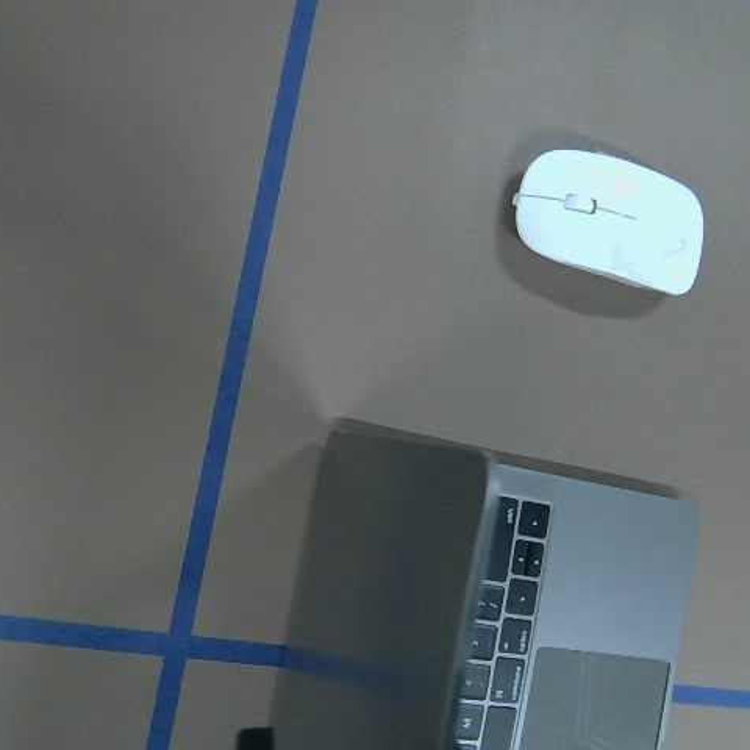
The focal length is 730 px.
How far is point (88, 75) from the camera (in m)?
0.310
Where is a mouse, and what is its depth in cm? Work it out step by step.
Location: (597, 211)
Endpoints: (593, 272), (629, 161)
Size in pixels = sqrt((629 - 593)^2 + (272 - 161)^2) = 117 px
Real size: about 6.1 cm
Distance from the camera = focal length * real size / size in pixels = 730 * 6.1 / 117 = 38.1 cm
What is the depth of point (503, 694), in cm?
34.1
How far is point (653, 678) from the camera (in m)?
0.368
